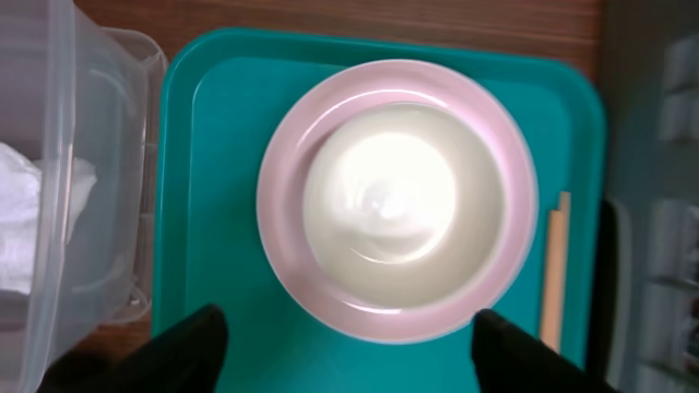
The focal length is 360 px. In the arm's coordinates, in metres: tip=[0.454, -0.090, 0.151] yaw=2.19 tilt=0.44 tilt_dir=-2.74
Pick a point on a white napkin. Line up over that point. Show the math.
White napkin: pixel (20, 174)
Going straight down, the gripper lands at: (326, 240)
Offset right in the picture ~ -0.178 m
Offset up in the picture ~ 0.042 m
Picture right, in the arm's axes = (cos(yaw), sin(yaw)) = (cos(2.19), sin(2.19)) = (-0.580, 0.814)
Picture up, in the arm's axes = (-sin(yaw), cos(yaw)) = (-0.814, -0.580)
Move = offset right * picture right + offset up * picture up = -0.178 * (-0.580, 0.814) + 0.042 * (-0.814, -0.580) = (0.069, -0.169) m
New position = tip + move = (0.454, -0.090) + (0.069, -0.169) = (0.523, -0.259) m
Length of the move = sqrt(0.069**2 + (-0.169)**2) = 0.183 m
Already lined up (within 0.02 m)? 0.183 >= 0.02, so no
